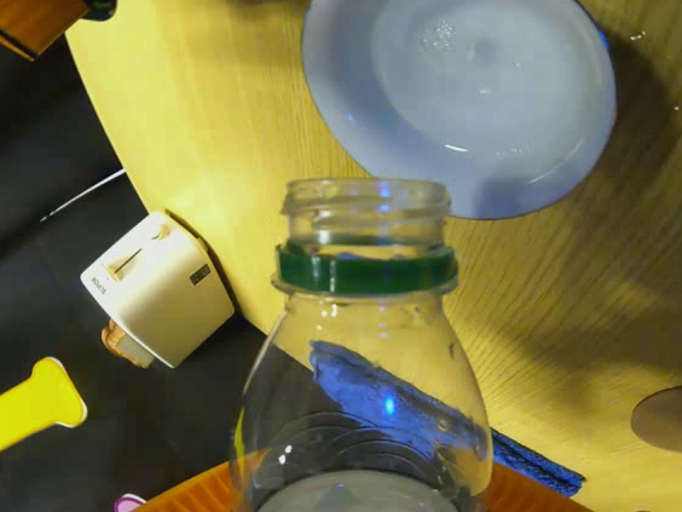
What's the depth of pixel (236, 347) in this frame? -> approximately 0.582 m
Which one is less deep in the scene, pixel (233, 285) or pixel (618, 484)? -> pixel (618, 484)
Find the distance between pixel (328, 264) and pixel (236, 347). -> approximately 0.554 m
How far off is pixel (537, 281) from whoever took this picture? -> approximately 0.181 m
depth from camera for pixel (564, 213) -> approximately 0.145 m
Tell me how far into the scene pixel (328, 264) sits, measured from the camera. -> approximately 0.078 m
